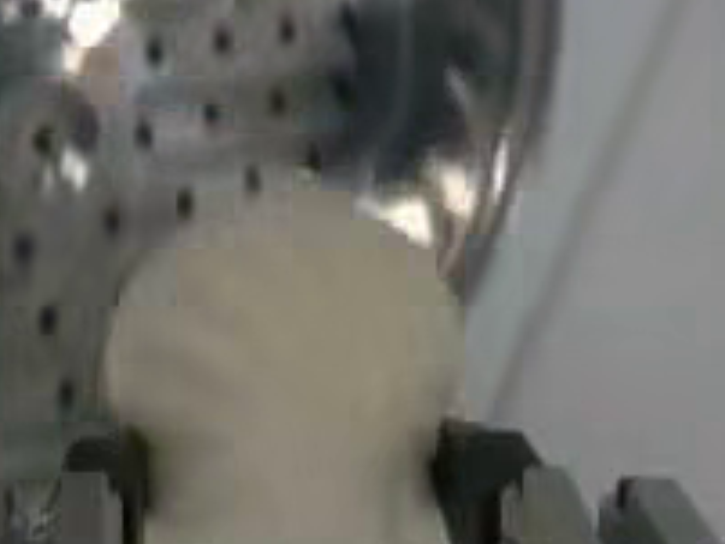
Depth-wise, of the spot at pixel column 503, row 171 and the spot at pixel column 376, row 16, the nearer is the spot at pixel column 503, row 171.
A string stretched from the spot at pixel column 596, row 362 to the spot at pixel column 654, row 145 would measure 13 centimeters.
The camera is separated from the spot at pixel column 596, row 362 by 59 centimeters.
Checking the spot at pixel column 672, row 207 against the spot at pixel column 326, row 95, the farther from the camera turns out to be the spot at pixel column 672, row 207.
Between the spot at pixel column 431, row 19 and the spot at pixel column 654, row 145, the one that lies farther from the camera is the spot at pixel column 654, row 145.
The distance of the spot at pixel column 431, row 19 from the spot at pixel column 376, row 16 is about 2 centimeters.
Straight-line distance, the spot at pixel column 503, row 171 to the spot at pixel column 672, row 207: 29 centimeters.
